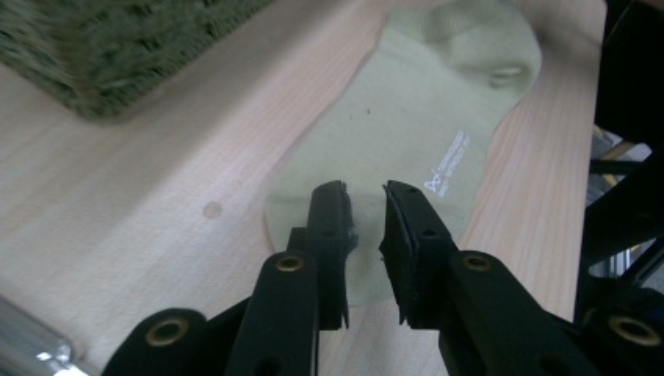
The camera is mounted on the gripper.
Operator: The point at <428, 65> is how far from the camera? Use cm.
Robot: 19.2 centimeters.
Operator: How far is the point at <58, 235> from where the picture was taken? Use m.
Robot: 0.100 meters.
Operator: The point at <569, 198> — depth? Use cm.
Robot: 18.4 centimeters.
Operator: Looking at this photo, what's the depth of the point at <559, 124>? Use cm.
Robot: 21.1 centimeters.
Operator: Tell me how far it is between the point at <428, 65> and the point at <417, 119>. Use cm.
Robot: 4.3 centimeters.
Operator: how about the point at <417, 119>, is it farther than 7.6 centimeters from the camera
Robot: Yes.
